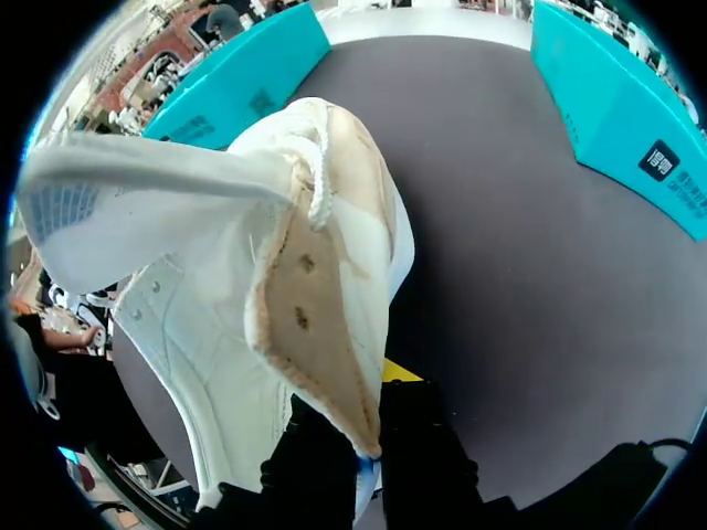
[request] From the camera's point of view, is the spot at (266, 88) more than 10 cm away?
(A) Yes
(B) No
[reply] (A)
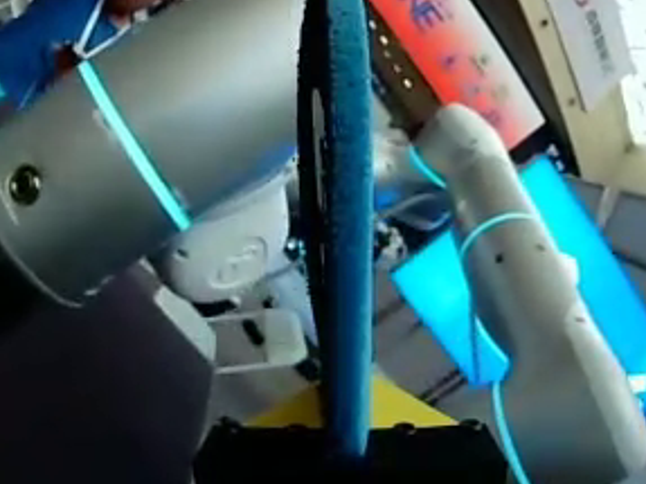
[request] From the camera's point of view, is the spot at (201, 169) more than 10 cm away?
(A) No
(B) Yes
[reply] (B)
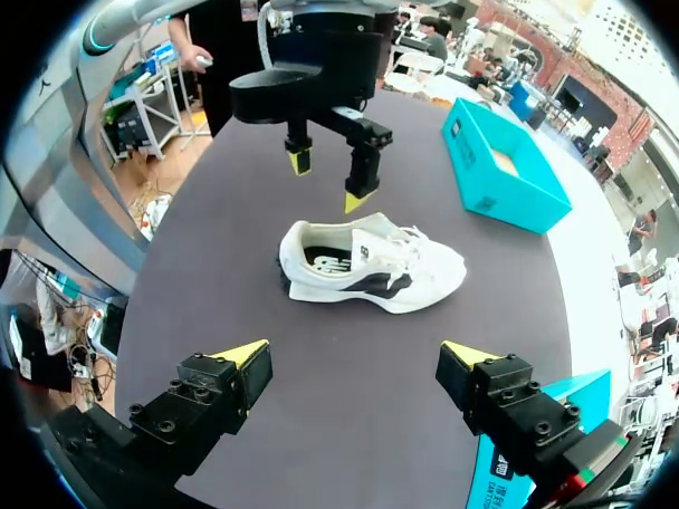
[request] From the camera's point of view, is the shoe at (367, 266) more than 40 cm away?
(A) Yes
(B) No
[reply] (B)
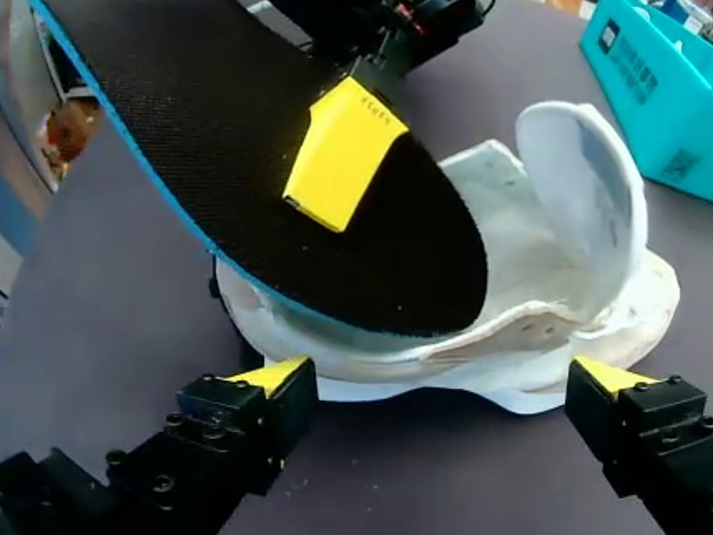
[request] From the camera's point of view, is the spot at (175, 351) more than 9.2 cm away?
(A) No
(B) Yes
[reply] (B)
